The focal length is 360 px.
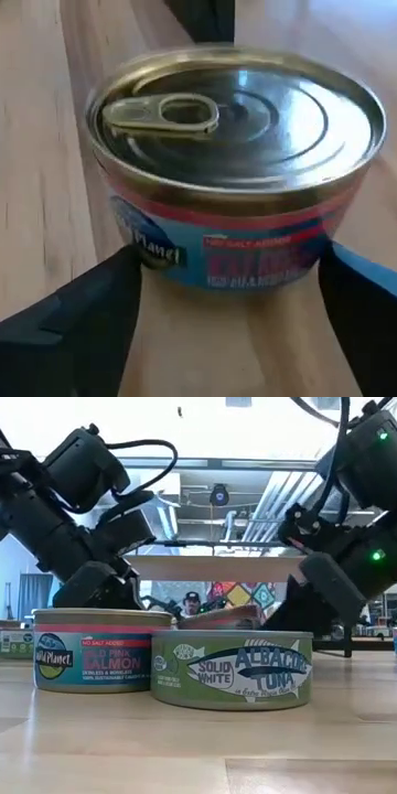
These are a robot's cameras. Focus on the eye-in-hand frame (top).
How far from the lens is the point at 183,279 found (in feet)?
0.337

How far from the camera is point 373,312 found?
0.253ft

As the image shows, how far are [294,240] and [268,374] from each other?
0.047 metres

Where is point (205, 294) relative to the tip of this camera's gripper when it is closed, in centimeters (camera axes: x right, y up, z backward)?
(-0.9, -1.4, -1.5)

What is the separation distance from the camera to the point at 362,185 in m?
0.153

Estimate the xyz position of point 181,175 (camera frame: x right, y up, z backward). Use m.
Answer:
(-0.004, 0.006, -0.088)

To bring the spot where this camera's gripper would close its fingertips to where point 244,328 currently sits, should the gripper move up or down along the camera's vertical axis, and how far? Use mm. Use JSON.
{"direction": "down", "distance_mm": 24}

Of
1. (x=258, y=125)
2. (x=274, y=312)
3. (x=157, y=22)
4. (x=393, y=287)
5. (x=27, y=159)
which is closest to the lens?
(x=393, y=287)

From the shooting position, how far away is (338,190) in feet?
0.287

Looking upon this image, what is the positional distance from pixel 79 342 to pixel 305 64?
105 mm

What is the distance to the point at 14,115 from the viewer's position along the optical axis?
17.0cm

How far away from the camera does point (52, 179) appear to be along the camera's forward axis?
0.150 metres

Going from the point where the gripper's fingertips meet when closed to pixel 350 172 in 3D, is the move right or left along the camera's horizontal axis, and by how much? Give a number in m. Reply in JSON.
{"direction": "right", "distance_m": 0.025}

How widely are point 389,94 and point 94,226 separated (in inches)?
6.46

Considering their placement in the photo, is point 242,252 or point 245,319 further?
point 245,319

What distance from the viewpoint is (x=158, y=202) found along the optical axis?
0.287 feet

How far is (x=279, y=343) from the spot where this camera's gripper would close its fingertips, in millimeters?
33

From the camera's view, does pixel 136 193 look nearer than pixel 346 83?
Yes

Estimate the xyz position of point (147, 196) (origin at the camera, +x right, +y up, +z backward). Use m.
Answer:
(-0.013, 0.000, -0.088)

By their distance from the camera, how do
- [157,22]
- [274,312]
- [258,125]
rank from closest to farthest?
1. [258,125]
2. [274,312]
3. [157,22]

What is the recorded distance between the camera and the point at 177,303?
0.122 metres

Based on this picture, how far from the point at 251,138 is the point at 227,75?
0.032 m

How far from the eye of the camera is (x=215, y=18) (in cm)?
15.2

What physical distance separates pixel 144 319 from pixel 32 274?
43 millimetres

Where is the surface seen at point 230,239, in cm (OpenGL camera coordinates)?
(0.8, -1.0, -9.0)

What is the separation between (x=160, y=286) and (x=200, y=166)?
5.4 cm
